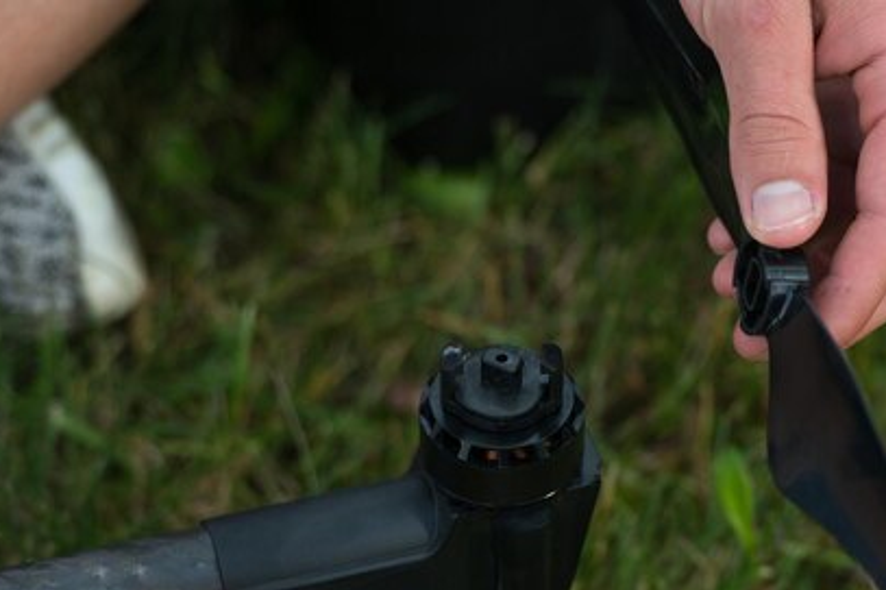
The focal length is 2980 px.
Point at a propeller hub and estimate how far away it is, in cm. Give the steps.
Location: (501, 425)
Opposite edges: (421, 427), (582, 419)
Size in the image = √((582 - 421)² + (427 - 419)²) = 161 px
Real size ≈ 4.4 cm
Depth = focal length · real size / size in the image = 2980 · 4.4 / 161 = 81.4 cm
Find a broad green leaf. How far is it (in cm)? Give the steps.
Location: (736, 497)
Opposite edges: (725, 449), (749, 551)
Size in the image = √((749 - 725)² + (551 - 449)²) = 105 px
Real size ≈ 3.7 cm
Depth = focal length · real size / size in the image = 2980 · 3.7 / 105 = 105.0 cm
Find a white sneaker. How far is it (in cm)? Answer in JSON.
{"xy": [11, 236], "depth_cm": 112.0}
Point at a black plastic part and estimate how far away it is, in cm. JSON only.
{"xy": [863, 499], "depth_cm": 79.9}
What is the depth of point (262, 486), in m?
1.091
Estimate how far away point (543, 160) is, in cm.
122.9
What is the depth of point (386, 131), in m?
1.225
